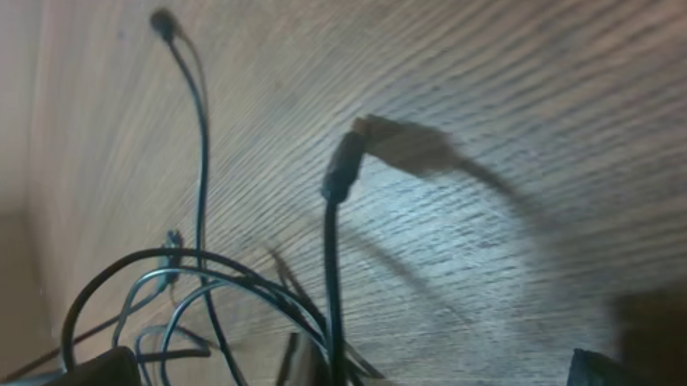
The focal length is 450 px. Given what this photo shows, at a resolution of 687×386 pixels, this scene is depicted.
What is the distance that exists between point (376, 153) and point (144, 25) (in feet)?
0.688

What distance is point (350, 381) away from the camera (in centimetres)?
16.7

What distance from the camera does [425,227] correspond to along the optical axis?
130 mm

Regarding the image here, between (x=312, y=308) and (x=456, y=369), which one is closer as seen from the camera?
(x=456, y=369)

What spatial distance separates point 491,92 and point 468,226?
3.5 cm

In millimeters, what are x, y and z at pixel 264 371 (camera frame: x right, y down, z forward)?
(-39, 87, 219)

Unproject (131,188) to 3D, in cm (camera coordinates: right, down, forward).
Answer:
(-16.0, -0.3, 34.7)

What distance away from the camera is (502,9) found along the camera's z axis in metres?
0.104

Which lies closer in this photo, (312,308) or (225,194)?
(312,308)

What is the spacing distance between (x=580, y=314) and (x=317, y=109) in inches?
4.15

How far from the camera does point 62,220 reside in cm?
61.7

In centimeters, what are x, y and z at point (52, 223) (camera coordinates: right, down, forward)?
(-43.4, 4.6, 68.5)

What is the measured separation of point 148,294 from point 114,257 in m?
0.091

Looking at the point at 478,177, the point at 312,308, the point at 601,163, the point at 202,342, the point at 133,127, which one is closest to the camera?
the point at 601,163

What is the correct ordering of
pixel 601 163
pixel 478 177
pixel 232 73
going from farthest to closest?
1. pixel 232 73
2. pixel 478 177
3. pixel 601 163

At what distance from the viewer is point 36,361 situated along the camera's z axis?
2.915ft

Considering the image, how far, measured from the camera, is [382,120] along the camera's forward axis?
13.8 centimetres

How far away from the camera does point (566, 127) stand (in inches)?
3.78

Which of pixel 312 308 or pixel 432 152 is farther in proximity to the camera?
pixel 312 308

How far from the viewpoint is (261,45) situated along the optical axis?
183mm

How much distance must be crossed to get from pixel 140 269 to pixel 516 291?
0.324 meters

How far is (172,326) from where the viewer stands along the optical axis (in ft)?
1.021

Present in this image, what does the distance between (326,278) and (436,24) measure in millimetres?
92
